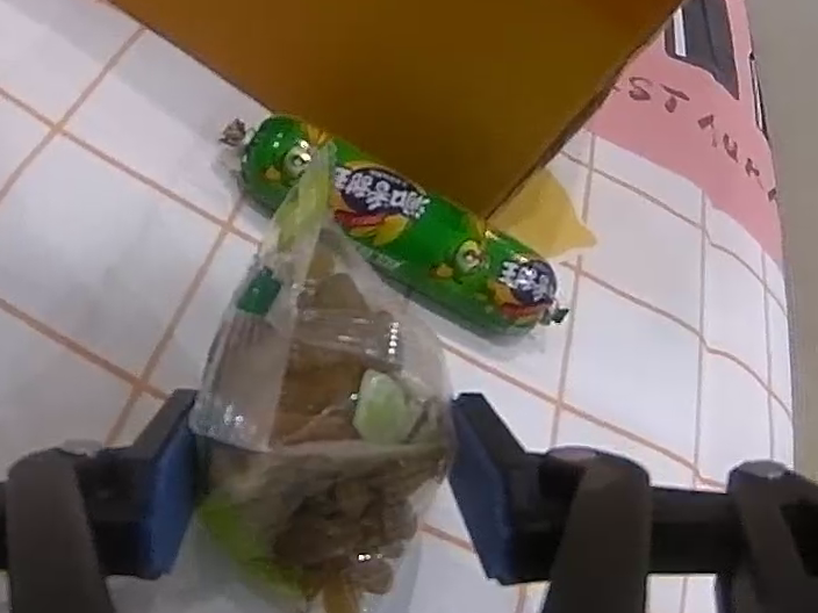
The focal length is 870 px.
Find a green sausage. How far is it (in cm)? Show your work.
Pixel: (431, 245)
Edge pixels: (229, 130), (559, 321)
Apparent size = √((559 − 229)² + (321 − 130)²) = 381 px
Actual size ≈ 9.5 cm
Distance = focal length × actual size ÷ apparent size = 870 × 9.5 ÷ 381 = 21.7 cm
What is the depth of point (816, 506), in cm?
7.8
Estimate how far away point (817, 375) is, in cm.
29.5
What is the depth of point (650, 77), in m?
0.338
